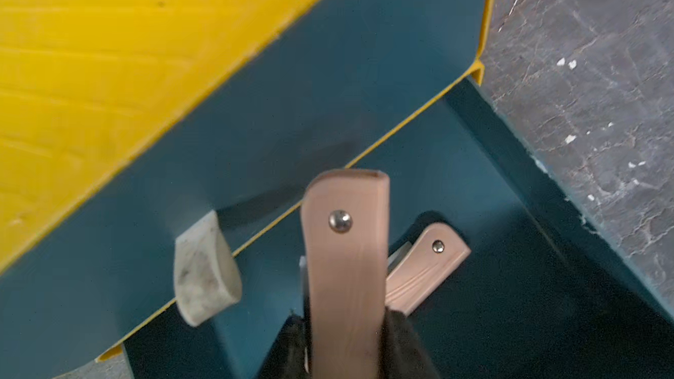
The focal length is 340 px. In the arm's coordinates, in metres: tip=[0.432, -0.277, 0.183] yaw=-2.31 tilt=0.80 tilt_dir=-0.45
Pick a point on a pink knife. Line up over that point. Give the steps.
Pink knife: at (345, 275)
Where the gripper would land: (343, 337)
Gap right in the image ≈ 0.008 m
Gap up in the image ≈ 0.017 m
Image right, in the arm's axes = (cos(yaw), sin(yaw)) = (cos(-2.31), sin(-2.31)) = (-0.674, -0.739)
Image up, in the arm's axes = (-sin(yaw), cos(yaw)) = (0.739, -0.674)
Move = gap right × image right + gap up × image up = 0.008 × (-0.674, -0.739) + 0.017 × (0.739, -0.674) = (0.007, -0.017) m
New position = tip + move = (0.432, -0.277) + (0.007, -0.017) = (0.439, -0.294) m
Distance to move = √(0.007² + (-0.017)²) = 0.018 m
Lined up already (within 0.02 m)? 0.018 < 0.02, so yes
